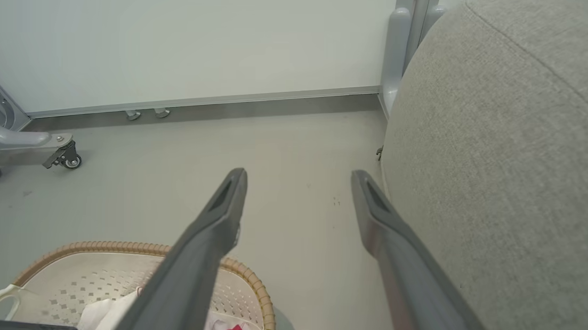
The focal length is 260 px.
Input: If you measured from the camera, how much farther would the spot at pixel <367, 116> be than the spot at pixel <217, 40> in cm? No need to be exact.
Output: 12 cm
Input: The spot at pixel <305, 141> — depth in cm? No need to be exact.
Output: 59 cm
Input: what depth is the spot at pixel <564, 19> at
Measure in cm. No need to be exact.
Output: 15 cm
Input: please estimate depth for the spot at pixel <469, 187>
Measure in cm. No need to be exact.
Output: 16 cm
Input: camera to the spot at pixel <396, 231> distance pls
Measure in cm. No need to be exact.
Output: 8 cm
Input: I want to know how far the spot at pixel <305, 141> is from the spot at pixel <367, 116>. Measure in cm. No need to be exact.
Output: 17 cm
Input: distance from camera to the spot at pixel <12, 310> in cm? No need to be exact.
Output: 25 cm
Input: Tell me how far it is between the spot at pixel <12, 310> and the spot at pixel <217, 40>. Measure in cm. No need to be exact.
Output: 50 cm
